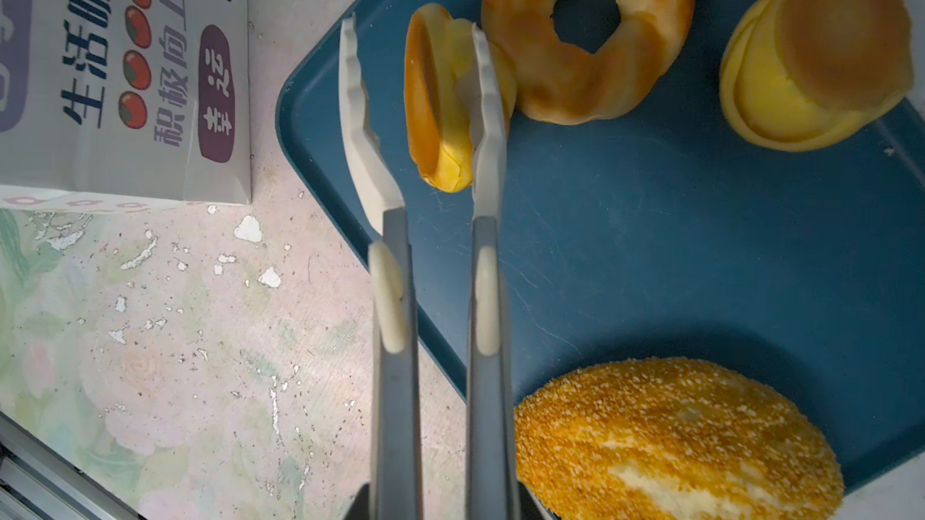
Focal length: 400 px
Query: If an object at the centre and the yellow bun at pixel (668, 454) were listed from right to left, would the yellow bun at pixel (668, 454) be listed after or before the centre object?
Result: before
Query: To close up the packing gap between the gripper and the yellow bun at pixel (668, 454), which direction should the yellow bun at pixel (668, 454) be pushed, as seen from the camera, right or left?
Result: left
